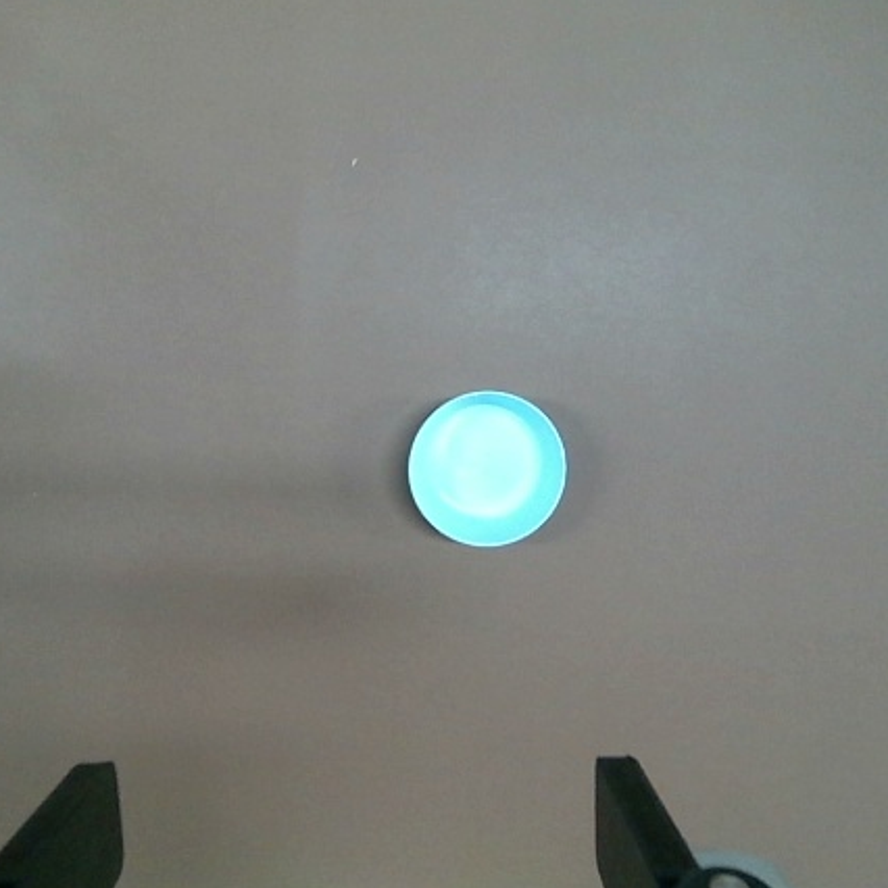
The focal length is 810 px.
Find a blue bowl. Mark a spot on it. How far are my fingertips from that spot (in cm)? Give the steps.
Where the fingertips would meet: at (358, 772), depth ≈ 16.4 cm
Blue bowl: at (486, 465), depth ≈ 65.5 cm
Ahead = object depth − fingertip depth = 65.5 − 16.4 = 49.1 cm
Right of the fingertips ≈ 7.1 cm
Down from the fingertips ≈ -7.0 cm
Straight-line distance = √(ahead² + right² + down²) = √(49.1² + 7.1² + (-7.0)²) = 50.1 cm
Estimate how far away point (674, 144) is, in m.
0.62
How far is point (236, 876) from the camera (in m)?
0.72
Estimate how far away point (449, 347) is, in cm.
64.8
